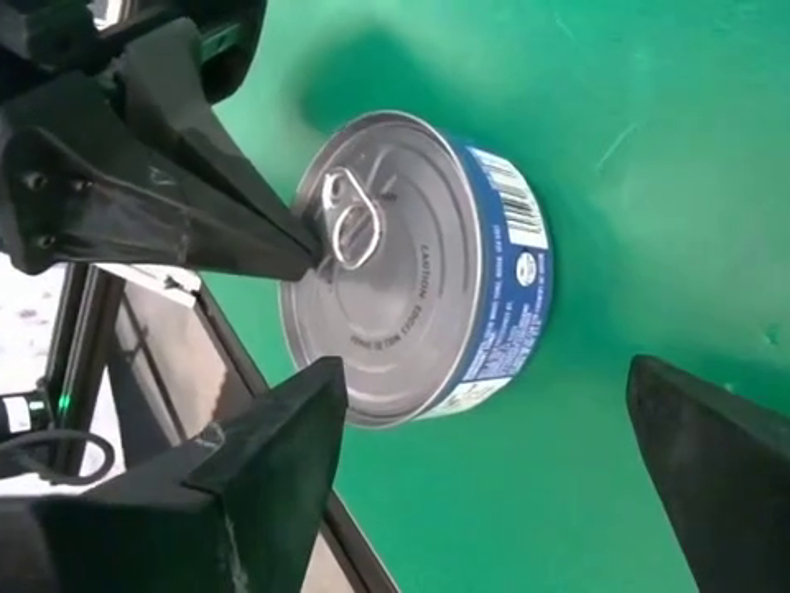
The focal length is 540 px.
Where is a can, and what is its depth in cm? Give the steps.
Position in the image: (420, 303)
Opposite edges: (394, 424), (442, 132)
Apparent span = √((442 − 394)² + (424 − 132)²) = 296 px
True span ≈ 7.3 cm
Distance = focal length × true span / apparent span = 540 × 7.3 / 296 = 13.3 cm
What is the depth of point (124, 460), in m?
2.14
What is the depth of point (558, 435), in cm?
14.6
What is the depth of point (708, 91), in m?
0.12
